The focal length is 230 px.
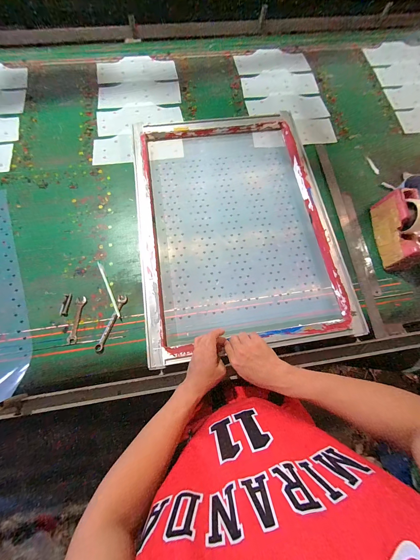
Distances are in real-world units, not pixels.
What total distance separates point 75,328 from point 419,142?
1.201 meters

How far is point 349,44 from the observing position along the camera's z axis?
0.921 metres

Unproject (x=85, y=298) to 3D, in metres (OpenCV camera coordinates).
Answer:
(-0.317, 0.048, 0.588)

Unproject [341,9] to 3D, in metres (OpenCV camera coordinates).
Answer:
(0.510, -1.050, 0.896)

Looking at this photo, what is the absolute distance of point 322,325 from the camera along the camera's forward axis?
22.12 inches

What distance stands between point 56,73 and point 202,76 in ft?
1.669

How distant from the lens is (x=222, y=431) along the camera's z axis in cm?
37.8

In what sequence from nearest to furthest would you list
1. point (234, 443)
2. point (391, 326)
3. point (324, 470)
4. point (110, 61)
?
1. point (324, 470)
2. point (234, 443)
3. point (391, 326)
4. point (110, 61)

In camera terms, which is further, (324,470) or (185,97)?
(185,97)

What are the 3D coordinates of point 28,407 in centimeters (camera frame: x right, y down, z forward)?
(-39.4, 27.7, 50.1)

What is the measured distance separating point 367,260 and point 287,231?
232mm

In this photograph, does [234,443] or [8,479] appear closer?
[234,443]

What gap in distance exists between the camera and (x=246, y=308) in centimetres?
59.5

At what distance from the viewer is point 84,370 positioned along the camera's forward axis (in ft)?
1.765

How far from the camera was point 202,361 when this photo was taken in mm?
468

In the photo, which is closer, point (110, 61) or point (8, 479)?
point (110, 61)

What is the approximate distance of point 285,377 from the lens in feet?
1.415

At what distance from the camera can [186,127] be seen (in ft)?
2.445

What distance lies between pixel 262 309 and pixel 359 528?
41.9 cm

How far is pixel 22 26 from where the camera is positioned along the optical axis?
2.713ft

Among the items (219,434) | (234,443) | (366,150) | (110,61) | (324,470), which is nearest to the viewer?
(324,470)

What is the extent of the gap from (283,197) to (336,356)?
46.9 cm

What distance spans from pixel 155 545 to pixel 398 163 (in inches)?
40.57
